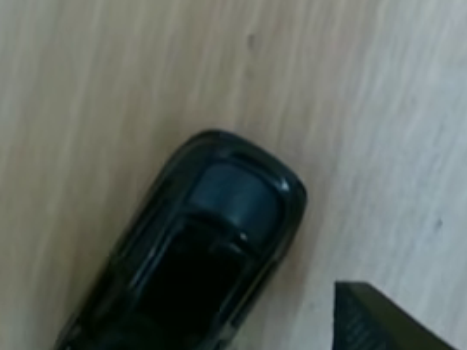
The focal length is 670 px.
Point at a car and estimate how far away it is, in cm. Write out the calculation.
Position in the image: (187, 272)
Opposite edges: (109, 261), (232, 336)
Size in the image = √((232 - 109)² + (336 - 261)²) = 144 px
Real size ≈ 2.6 cm
Distance from the camera = focal length × real size / size in the image = 670 × 2.6 / 144 = 12.1 cm
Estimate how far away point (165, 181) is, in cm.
12.3
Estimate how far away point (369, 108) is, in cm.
13.8
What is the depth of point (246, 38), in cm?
13.5
